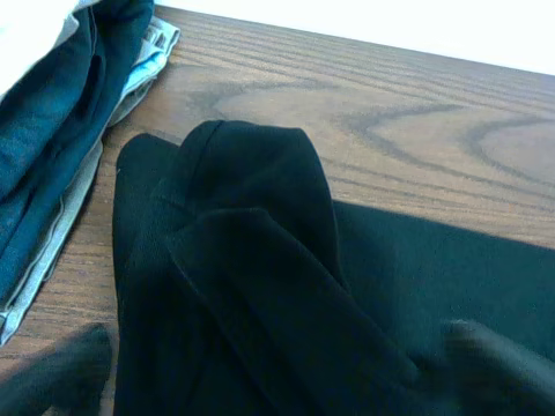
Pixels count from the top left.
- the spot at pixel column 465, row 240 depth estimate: 24.3 centimetres
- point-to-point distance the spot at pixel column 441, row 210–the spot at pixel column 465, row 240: 2.6 centimetres
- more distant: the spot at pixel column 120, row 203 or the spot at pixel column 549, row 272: The spot at pixel column 549, row 272
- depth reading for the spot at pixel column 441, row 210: 25.6 centimetres
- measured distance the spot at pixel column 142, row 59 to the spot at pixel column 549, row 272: 29.3 centimetres
